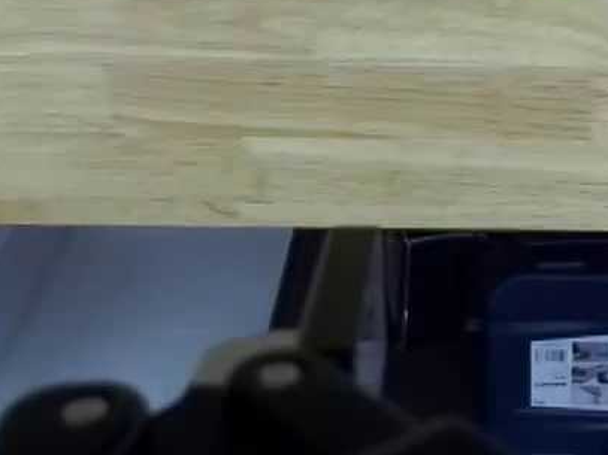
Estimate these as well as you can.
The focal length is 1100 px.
Q1. Which has more distance from the camera: the surface at [531, 357] or the surface at [73, 434]?
A) the surface at [73, 434]
B) the surface at [531, 357]
A1. B

Q2. In the actual world, the surface at [106, 275] is how far from the surface at [520, 9]?
A) 664 mm
B) 943 mm
C) 468 mm
A2. B

Q3. Tell which is farther away: the surface at [106, 275] or the surface at [53, 454].
A) the surface at [53, 454]
B) the surface at [106, 275]
A3. B

Q4. Which one is closer up, the surface at [66, 106] or the surface at [520, 9]?
A) the surface at [66, 106]
B) the surface at [520, 9]
A4. B

Q5. what is distance of the surface at [274, 293] to the camera
A) 2452 mm
B) 1389 mm
A5. B

